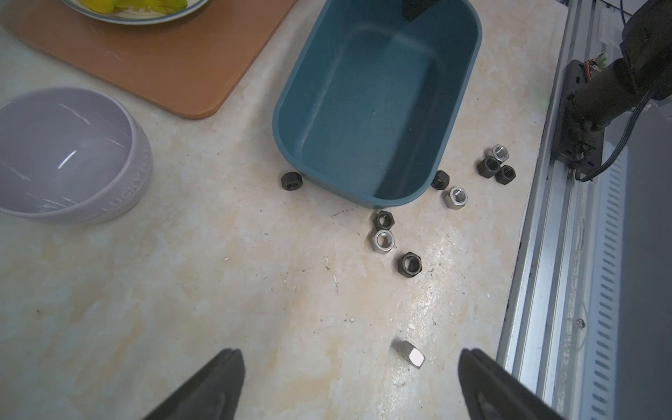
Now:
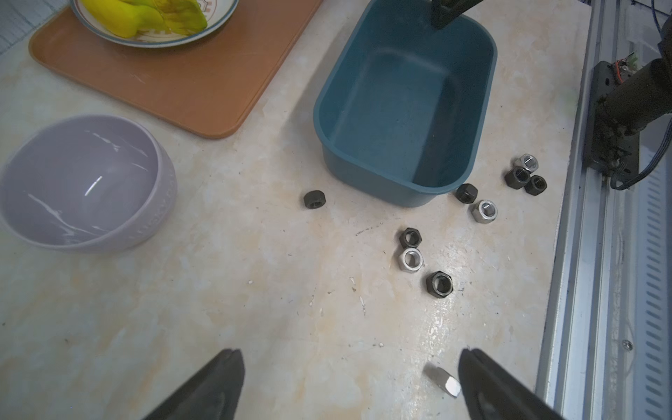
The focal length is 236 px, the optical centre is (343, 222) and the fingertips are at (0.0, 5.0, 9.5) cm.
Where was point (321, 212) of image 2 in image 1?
[298, 193]
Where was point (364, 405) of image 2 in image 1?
[334, 375]
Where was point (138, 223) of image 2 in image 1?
[110, 195]
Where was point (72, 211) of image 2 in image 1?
[44, 181]
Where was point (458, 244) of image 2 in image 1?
[430, 228]
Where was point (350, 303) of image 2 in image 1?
[324, 281]
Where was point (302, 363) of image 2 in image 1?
[275, 336]
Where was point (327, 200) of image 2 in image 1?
[304, 182]
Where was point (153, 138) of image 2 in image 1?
[129, 115]
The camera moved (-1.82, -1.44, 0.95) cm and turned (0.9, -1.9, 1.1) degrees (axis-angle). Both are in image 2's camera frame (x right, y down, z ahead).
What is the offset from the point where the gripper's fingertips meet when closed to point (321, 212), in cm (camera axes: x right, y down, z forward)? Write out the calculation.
In image 1: (298, 193)
Lens distortion: small
Corrected for the turn = (298, 193) rotated by (-0.9, 1.9, -1.1) degrees = (306, 198)
Shift in x = 306 - 321 = -15 px
Pixels from centre = 306 - 343 = -37 px
Depth = (focal length * move right - pixels from centre * move ahead) / shift = (236 * (-1.82) - (-37) * 0.95) / (-15) = (-429.52 - (-35.15)) / (-15) = -394.37 / (-15) = 26.3 cm
Right of the camera = (x - centre x) * depth / focal length = (321 - 343) * 26.3 / 236 = -2.5 cm
Down from the camera = (y - centre y) * depth / focal length = (212 - 222) * 26.3 / 236 = -1.1 cm
Offset = (right, down, depth) - fingertips = (-2.5, -1.1, 26.3) - (0.0, 5.0, 9.5) = (-2.5, -6.1, 16.8) cm
Between the fingers? no
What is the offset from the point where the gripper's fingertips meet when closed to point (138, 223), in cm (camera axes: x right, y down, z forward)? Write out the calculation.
In image 1: (110, 195)
Lens distortion: small, but non-square pixels can throw off triangulation
Depth ≈ 18.5 cm
Right of the camera = (x - centre x) * depth / focal length = (138 - 343) * 18.5 / 236 = -16.1 cm
Down from the camera = (y - centre y) * depth / focal length = (223 - 222) * 18.5 / 236 = 0.1 cm
Offset = (right, down, depth) - fingertips = (-16.1, 0.1, 18.5) - (0.0, 5.0, 9.5) = (-16.1, -4.9, 9.0) cm
Between the fingers? no
